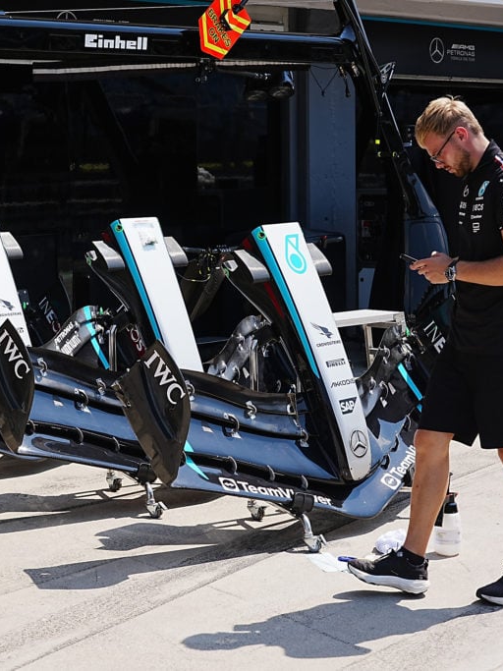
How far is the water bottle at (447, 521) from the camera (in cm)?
515.6
